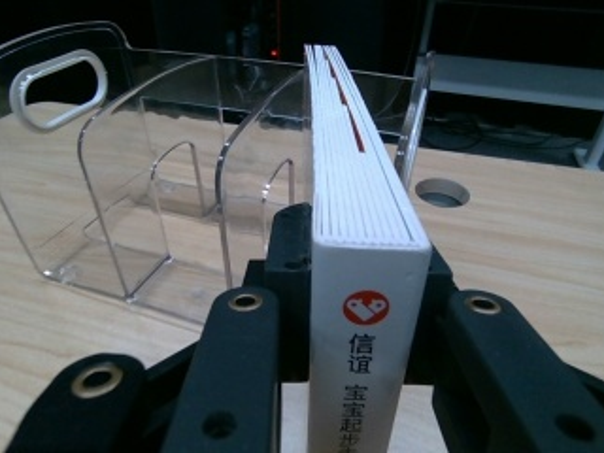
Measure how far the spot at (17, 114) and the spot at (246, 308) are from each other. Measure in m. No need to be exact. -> Around 0.26 m
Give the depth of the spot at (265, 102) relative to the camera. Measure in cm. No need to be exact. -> Around 21 cm
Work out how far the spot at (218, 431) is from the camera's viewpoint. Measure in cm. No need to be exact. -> Around 5 cm
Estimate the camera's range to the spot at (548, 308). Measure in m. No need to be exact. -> Around 0.27 m
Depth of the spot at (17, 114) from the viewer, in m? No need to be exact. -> Around 0.25 m
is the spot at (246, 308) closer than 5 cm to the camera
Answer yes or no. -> No
